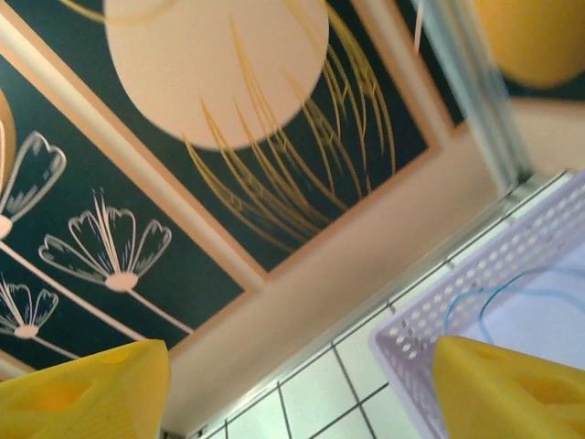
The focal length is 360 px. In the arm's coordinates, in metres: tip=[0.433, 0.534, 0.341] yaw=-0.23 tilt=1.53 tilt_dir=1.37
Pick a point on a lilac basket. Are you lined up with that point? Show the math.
Lilac basket: pixel (533, 319)
Going straight down, the gripper lands: below the image
Offset right in the image ≈ 0.100 m
Offset up in the image ≈ 0.212 m
Image right, in the arm's axes = (cos(yaw), sin(yaw)) = (cos(-0.23), sin(-0.23)) = (0.974, -0.228)
Image up, in the arm's axes = (-sin(yaw), cos(yaw)) = (0.228, 0.974)
Move = offset right · image right + offset up · image up = 0.100 · (0.974, -0.228) + 0.212 · (0.228, 0.974) = (0.146, 0.184) m
Goal = tip + move = (0.433, 0.534) + (0.146, 0.184) = (0.579, 0.718) m
Distance to move = √(0.146² + 0.184²) = 0.235 m
Lined up (within 0.02 m)? 0.235 ≥ 0.02, so no
